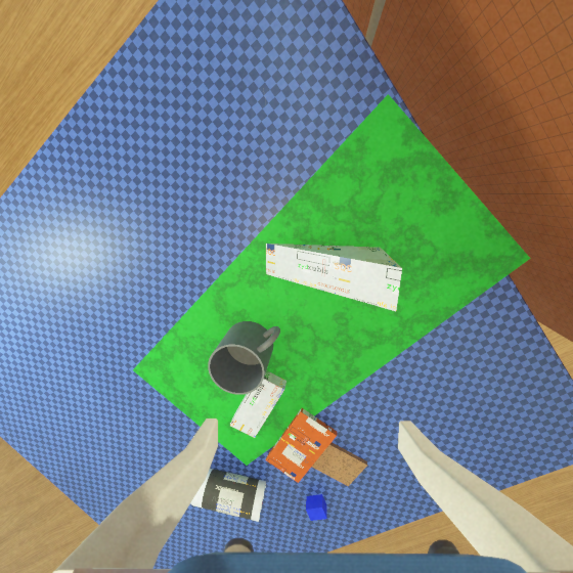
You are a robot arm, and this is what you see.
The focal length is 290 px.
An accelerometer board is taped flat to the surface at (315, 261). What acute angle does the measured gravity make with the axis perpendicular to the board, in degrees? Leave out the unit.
37
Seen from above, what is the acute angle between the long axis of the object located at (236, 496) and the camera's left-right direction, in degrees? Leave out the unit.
8
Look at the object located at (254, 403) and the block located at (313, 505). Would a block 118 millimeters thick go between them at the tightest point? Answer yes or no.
Yes.
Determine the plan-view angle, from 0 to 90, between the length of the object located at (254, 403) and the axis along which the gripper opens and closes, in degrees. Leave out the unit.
64
